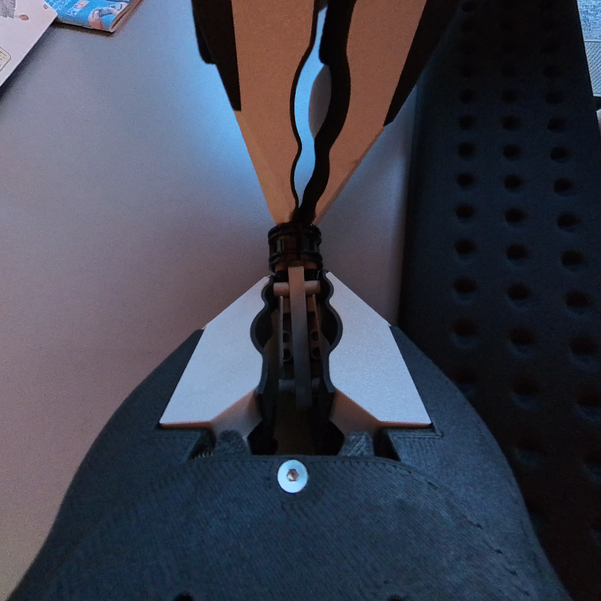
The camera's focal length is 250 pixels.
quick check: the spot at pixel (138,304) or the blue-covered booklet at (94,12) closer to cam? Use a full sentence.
Comparing the spot at pixel (138,304) and the blue-covered booklet at (94,12), the smaller distance from the camera belongs to the spot at pixel (138,304).
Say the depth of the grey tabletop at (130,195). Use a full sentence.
In this image, the depth of the grey tabletop at (130,195) is roughly 186 mm.
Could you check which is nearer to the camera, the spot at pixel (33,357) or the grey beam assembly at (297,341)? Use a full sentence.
Checking the spot at pixel (33,357) against the grey beam assembly at (297,341), the one with less depth is the grey beam assembly at (297,341).
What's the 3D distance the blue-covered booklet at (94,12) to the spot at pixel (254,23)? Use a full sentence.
The blue-covered booklet at (94,12) and the spot at pixel (254,23) sit about 321 mm from each other.
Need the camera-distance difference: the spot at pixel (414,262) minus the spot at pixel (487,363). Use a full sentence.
Taking the spot at pixel (487,363) as the reference, the spot at pixel (414,262) is farther away by 24 mm.
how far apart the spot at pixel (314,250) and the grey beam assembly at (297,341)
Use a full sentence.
The grey beam assembly at (297,341) lies at a distance from the spot at pixel (314,250) of about 48 mm.
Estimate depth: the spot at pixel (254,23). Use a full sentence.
The range from the camera to the spot at pixel (254,23) is 77 mm.
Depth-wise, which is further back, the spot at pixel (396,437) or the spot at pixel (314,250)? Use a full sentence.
Out of the spot at pixel (396,437) and the spot at pixel (314,250), the one further from the camera is the spot at pixel (314,250).
